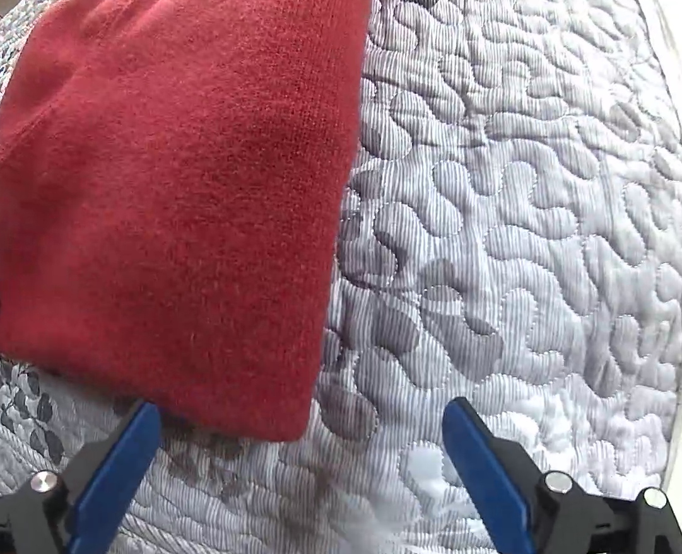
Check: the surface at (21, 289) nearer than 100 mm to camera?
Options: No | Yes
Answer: No
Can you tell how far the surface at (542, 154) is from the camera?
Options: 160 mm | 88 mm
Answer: 160 mm
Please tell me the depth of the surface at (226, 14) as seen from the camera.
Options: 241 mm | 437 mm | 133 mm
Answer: 133 mm
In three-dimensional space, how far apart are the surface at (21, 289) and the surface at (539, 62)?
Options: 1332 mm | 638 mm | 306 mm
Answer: 306 mm
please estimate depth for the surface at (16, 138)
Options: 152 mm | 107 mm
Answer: 152 mm
